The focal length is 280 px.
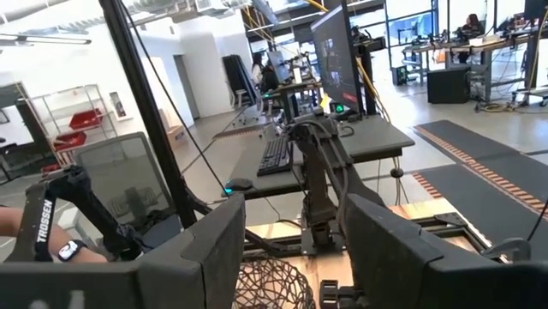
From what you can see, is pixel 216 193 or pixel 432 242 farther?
pixel 216 193

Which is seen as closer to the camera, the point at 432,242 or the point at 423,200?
the point at 432,242

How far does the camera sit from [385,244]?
0.077 meters

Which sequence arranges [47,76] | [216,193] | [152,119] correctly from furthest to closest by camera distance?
1. [47,76]
2. [216,193]
3. [152,119]

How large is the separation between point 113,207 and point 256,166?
1.085 metres

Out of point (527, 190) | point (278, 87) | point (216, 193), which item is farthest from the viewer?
point (278, 87)

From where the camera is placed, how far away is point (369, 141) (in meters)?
1.143

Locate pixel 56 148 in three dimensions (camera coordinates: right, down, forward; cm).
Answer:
(-345.9, -13.2, 441.6)

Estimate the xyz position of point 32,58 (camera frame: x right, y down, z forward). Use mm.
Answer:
(-3633, -1483, 4189)

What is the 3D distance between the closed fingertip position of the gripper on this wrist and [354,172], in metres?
0.362

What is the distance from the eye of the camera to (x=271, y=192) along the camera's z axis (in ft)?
3.634

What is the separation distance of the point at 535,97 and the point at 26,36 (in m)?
7.297

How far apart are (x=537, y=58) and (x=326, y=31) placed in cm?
424.0

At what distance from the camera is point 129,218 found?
5.974 ft

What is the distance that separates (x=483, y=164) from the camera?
262.3 centimetres

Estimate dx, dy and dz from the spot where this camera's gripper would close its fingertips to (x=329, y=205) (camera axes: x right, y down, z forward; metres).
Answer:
(0.137, 0.107, 0.602)

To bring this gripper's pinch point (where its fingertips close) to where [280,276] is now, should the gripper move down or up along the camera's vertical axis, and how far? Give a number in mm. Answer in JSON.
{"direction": "down", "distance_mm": 289}

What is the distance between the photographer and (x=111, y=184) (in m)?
1.771

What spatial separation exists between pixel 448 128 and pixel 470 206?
1883 mm

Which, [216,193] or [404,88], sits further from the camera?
[404,88]

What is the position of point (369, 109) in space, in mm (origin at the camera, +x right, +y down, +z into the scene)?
(509, -243, 1439)

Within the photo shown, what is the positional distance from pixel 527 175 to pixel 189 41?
578.7cm

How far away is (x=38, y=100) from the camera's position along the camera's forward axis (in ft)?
14.109

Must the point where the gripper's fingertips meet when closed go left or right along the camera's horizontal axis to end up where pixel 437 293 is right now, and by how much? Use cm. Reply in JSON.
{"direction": "right", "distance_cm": 2.4}

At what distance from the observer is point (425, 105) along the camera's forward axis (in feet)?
15.946

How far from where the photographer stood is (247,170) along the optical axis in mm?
1281

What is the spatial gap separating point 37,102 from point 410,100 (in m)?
6.265
